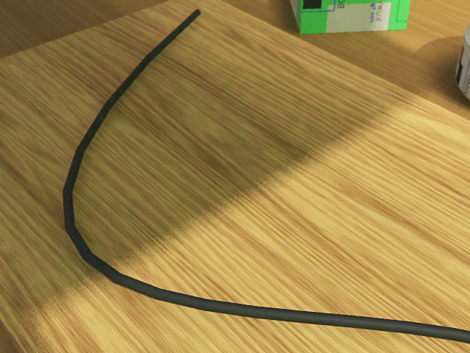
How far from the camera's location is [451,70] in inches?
15.68

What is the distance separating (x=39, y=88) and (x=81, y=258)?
0.143 meters

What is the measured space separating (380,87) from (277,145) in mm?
81

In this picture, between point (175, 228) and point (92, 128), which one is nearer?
point (175, 228)

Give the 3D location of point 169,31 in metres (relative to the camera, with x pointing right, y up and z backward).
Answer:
(-0.043, 0.094, -0.425)

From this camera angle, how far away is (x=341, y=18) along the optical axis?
0.432 m

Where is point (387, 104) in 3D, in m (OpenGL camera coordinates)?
(0.082, 0.039, -0.353)

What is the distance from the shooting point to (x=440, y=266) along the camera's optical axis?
259mm

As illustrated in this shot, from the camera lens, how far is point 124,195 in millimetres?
296

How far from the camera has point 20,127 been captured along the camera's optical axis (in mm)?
341

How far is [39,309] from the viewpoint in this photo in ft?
0.804

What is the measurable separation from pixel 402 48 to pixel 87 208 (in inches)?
9.36

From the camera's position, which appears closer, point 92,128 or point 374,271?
point 374,271

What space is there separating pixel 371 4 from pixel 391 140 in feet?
0.456

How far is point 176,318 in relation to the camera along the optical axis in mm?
241

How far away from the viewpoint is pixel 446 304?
0.801 feet

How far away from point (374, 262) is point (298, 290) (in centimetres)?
3.4

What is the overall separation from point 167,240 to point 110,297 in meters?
0.036

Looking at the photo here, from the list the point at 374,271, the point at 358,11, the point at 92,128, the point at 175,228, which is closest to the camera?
the point at 374,271

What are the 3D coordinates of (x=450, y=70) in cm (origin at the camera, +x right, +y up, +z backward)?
(13.1, 6.4, -39.8)

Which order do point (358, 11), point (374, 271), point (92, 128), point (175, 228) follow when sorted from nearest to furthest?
point (374, 271) → point (175, 228) → point (92, 128) → point (358, 11)

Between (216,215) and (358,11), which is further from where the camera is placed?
(358,11)

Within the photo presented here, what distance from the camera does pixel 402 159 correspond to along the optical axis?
31.4cm
